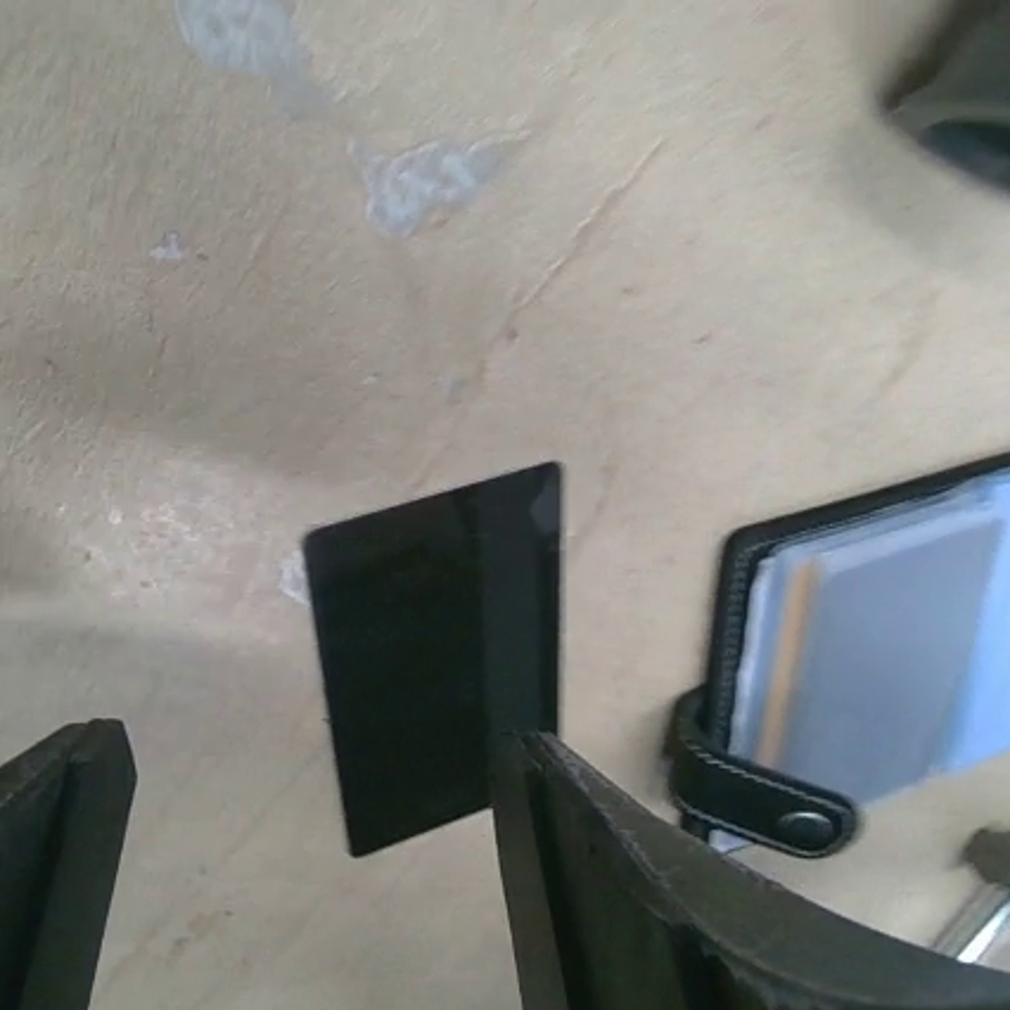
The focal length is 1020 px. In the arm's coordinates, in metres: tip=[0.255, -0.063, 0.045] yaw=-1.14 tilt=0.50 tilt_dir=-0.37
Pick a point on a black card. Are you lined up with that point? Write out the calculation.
Black card: at (427, 570)
Going straight down, the gripper lands at: (231, 607)
Offset right in the picture ≈ 0.038 m
Offset up in the picture ≈ 0.000 m
Picture right, in the arm's axes = (cos(yaw), sin(yaw)) = (cos(-1.14), sin(-1.14)) = (0.418, -0.909)
Picture up, in the arm's axes = (-sin(yaw), cos(yaw)) = (0.909, 0.418)
Move = offset right × picture right + offset up × picture up = 0.038 × (0.418, -0.909) + 0.000 × (0.909, 0.418) = (0.016, -0.035) m
New position = tip + move = (0.255, -0.063) + (0.016, -0.035) = (0.271, -0.098) m
Distance to move = √(0.016² + (-0.035)²) = 0.038 m
Lined up (within 0.02 m)? 0.038 ≥ 0.02, so no
